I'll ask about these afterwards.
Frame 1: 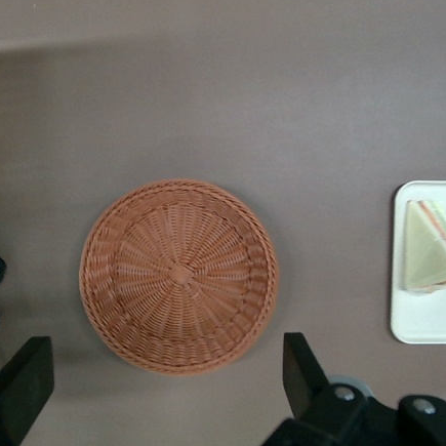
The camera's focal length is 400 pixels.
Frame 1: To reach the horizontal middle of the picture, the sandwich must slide left.
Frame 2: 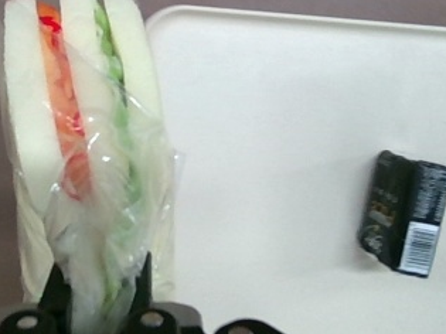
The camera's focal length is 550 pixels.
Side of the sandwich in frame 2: left.
